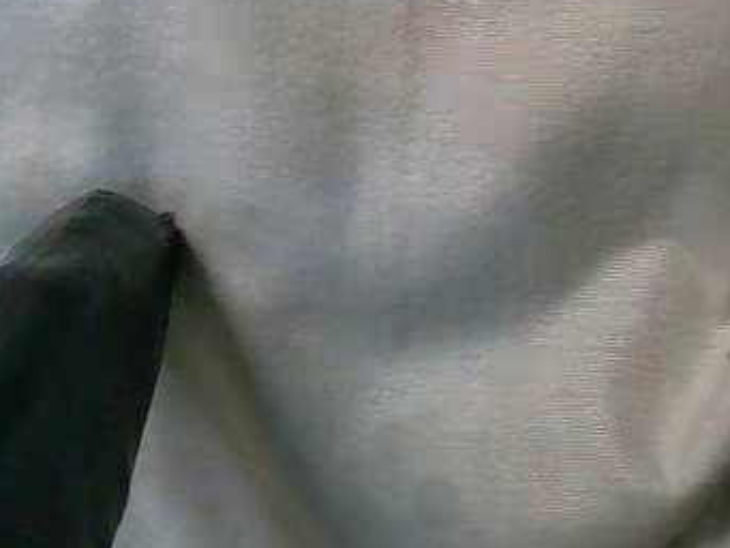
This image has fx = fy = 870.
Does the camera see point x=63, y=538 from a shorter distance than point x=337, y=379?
Yes
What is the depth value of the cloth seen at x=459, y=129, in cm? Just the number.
8.4
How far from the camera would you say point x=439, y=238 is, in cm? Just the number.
8.8
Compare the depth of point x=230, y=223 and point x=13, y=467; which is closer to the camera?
point x=13, y=467
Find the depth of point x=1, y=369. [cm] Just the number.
6.7
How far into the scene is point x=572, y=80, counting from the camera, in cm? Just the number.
8.0
